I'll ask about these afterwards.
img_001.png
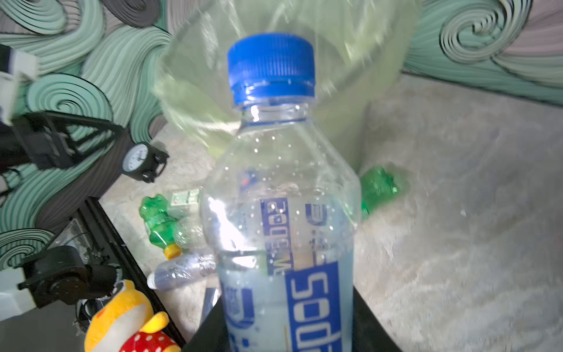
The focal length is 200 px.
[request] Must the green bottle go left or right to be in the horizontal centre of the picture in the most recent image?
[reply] right
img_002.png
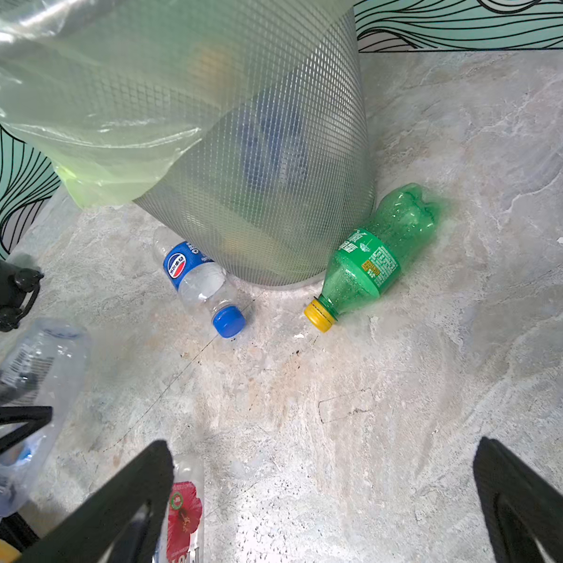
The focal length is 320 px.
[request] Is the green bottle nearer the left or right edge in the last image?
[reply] right
